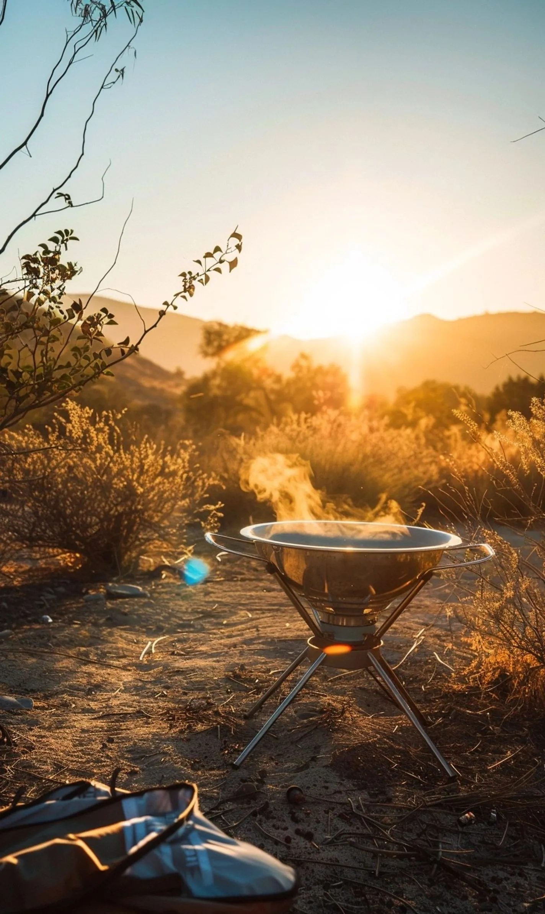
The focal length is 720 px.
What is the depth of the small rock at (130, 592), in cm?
598.2
